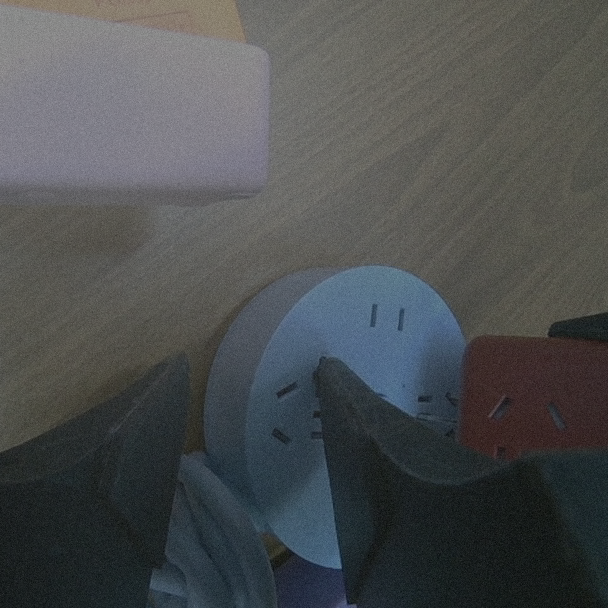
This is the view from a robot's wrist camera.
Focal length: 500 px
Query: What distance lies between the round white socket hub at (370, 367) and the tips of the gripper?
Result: ~4.0 cm
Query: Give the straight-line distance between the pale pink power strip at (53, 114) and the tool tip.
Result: ~9.1 cm
